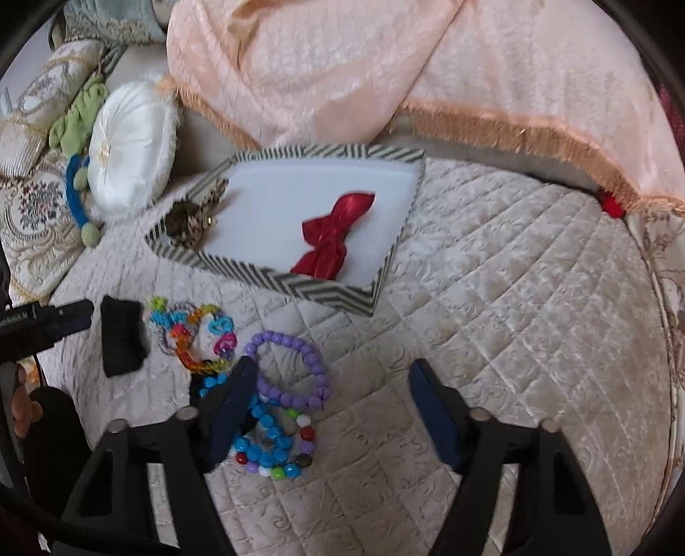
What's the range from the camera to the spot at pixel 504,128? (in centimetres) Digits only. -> 23.9
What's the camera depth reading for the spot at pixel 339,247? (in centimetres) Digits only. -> 19.7
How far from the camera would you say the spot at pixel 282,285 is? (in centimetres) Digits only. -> 21.4
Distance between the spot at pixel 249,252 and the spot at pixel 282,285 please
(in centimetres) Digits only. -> 8.6
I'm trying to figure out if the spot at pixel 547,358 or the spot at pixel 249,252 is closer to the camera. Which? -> spot at pixel 547,358
